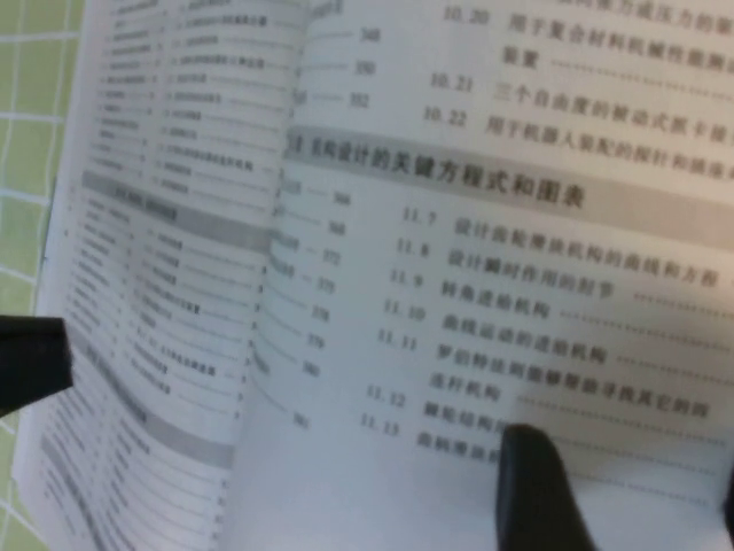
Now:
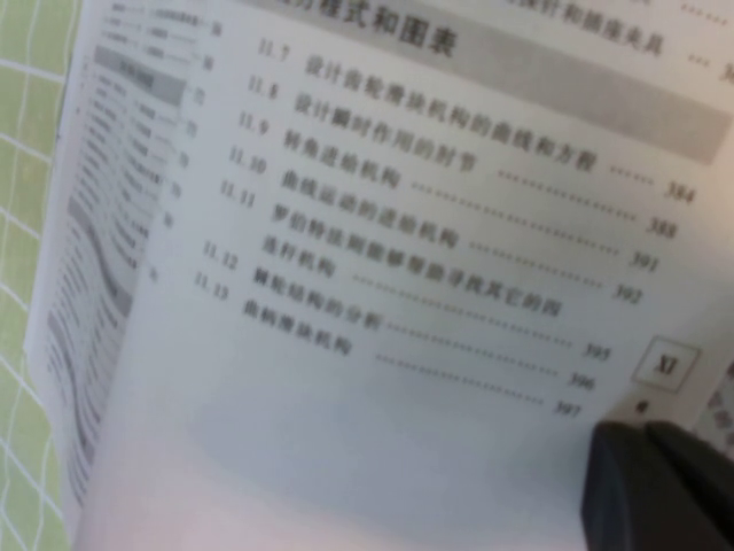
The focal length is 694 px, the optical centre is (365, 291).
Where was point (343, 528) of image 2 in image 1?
out of view
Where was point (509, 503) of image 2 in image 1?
out of view
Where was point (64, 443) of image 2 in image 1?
out of view
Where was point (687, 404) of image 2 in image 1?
out of view
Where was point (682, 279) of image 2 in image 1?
out of view
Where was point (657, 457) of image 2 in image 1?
on the gripper
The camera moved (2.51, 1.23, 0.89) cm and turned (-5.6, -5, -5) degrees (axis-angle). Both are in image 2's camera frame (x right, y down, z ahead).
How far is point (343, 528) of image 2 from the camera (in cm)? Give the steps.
Match in image 1: out of view, so can't triangulate
Depth ≈ 13.3 cm
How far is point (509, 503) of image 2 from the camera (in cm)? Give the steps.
Match in image 1: out of view, so can't triangulate
Depth ≈ 12.6 cm
